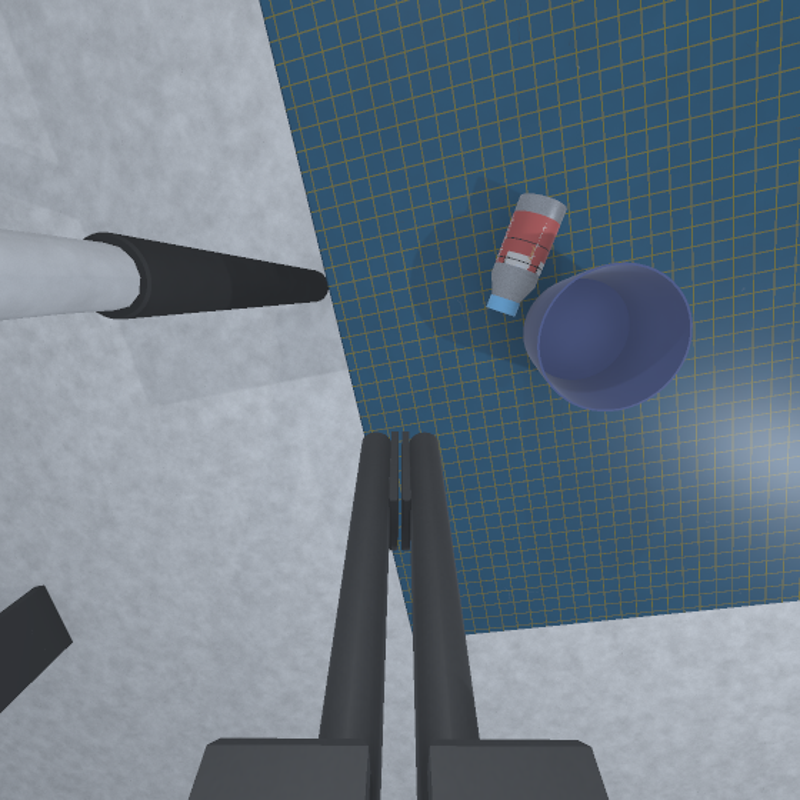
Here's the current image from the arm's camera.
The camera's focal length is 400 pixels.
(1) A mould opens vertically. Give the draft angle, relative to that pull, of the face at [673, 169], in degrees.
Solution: roughly 90°
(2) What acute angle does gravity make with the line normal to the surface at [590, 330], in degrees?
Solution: roughly 0°
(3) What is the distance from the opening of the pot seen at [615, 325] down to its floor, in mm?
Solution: roughly 86 millimeters
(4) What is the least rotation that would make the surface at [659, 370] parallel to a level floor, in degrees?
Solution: roughly 85°
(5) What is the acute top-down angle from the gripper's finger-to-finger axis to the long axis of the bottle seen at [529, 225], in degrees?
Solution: roughly 72°
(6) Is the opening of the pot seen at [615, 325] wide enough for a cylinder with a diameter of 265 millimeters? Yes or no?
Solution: no
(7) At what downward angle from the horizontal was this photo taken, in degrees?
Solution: roughly 74°
